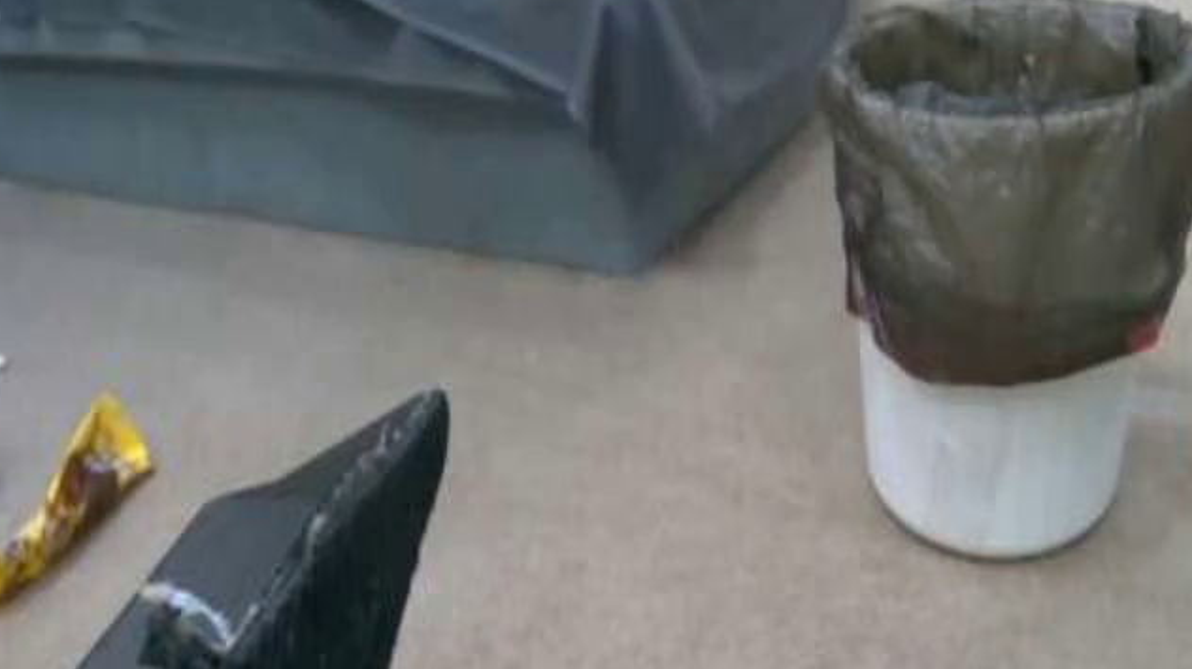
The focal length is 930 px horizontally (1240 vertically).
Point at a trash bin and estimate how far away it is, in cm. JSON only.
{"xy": [1017, 132], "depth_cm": 53.5}
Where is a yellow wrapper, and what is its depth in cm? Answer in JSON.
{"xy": [104, 458], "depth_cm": 85.4}
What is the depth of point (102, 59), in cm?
138.1
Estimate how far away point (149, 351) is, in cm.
107.6
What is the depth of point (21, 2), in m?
1.352
